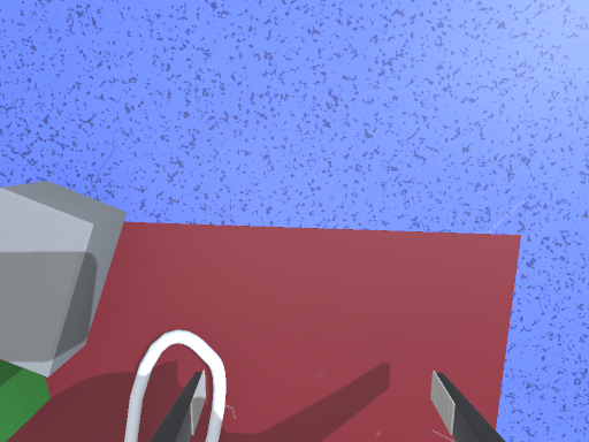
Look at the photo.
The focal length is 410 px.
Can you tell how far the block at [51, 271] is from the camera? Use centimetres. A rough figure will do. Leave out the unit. 14
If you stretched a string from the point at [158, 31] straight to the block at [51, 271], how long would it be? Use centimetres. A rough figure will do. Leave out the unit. 9
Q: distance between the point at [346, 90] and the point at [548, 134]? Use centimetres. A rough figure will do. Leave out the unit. 8
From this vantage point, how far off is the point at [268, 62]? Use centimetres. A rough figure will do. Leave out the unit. 15
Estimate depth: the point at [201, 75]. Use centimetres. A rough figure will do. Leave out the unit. 15
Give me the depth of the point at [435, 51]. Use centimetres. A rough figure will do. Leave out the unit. 15
